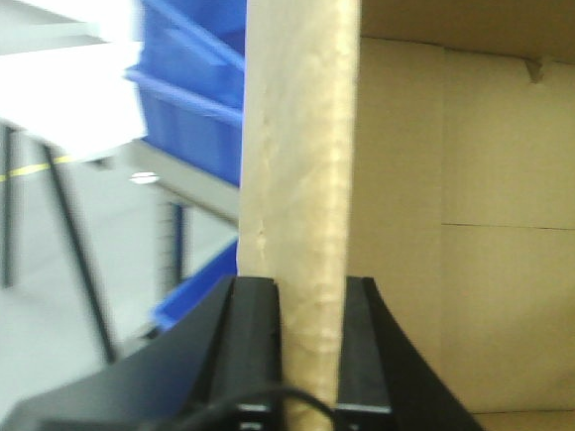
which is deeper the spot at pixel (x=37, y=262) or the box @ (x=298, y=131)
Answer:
the spot at pixel (x=37, y=262)
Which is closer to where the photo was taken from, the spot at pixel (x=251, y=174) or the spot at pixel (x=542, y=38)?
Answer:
the spot at pixel (x=251, y=174)
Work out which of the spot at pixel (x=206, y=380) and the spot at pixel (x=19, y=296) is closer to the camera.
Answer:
the spot at pixel (x=206, y=380)
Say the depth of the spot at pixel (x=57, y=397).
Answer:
62 millimetres
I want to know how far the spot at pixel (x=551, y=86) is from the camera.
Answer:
359 millimetres
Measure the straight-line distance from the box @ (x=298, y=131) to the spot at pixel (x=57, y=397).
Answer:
57 millimetres
